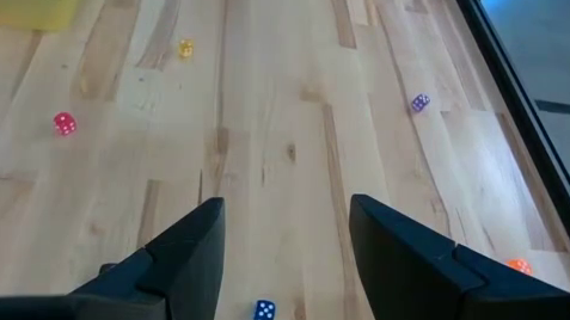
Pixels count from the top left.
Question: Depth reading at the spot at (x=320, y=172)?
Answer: 369mm

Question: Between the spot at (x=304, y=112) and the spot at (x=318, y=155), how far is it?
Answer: 53mm

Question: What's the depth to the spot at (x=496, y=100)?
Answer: 490mm

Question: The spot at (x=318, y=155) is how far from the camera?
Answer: 379mm

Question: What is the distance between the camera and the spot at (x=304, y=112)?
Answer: 405mm

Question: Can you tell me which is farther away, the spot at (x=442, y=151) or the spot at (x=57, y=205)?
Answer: the spot at (x=442, y=151)

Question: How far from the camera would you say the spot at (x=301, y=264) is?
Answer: 315mm

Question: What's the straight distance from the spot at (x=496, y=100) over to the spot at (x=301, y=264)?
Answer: 339mm

